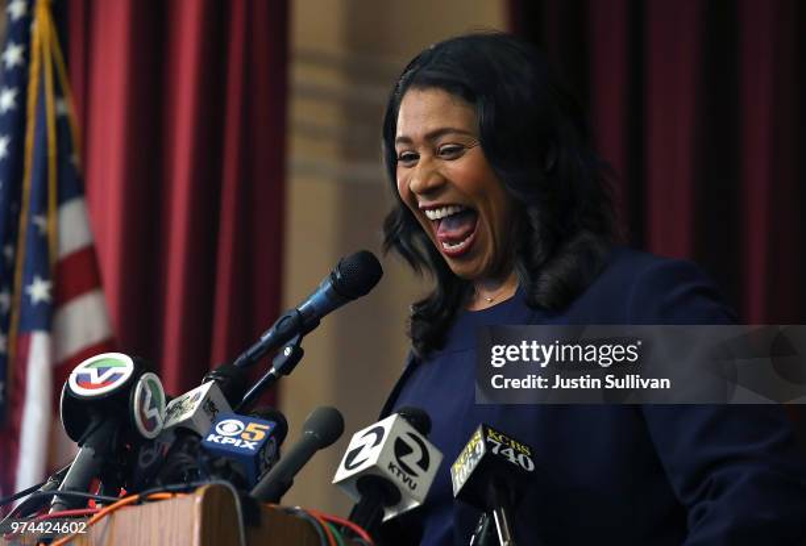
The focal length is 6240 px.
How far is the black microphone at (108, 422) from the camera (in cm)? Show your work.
Opposite edges: (118, 352), (106, 495)
Physical size parallel to the image plane ~ 11.8 cm
Size in pixels = sqrt((118 - 106)**2 + (495 - 352)**2) = 144 px
Distance = focal length * physical size / size in pixels = 6240 * 11.8 / 144 = 511.3 cm
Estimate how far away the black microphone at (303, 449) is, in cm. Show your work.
Opposite edges: (337, 408), (265, 502)
Physical size parallel to the image plane ~ 9.7 cm
Size in pixels = sqrt((337 - 265)**2 + (502 - 408)**2) = 118 px
Distance = focal length * physical size / size in pixels = 6240 * 9.7 / 118 = 512.9 cm
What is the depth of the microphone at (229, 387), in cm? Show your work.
Opposite edges: (207, 373), (240, 399)
Physical size parallel to the image plane ~ 3.6 cm
Size in pixels = sqrt((240 - 207)**2 + (399 - 373)**2) = 42 px
Distance = focal length * physical size / size in pixels = 6240 * 3.6 / 42 = 534.9 cm
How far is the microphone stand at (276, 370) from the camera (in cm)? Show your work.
Opposite edges: (302, 337), (240, 413)
Physical size parallel to the image plane ~ 8.3 cm
Size in pixels = sqrt((302 - 240)**2 + (413 - 337)**2) = 98 px
Distance = focal length * physical size / size in pixels = 6240 * 8.3 / 98 = 528.5 cm
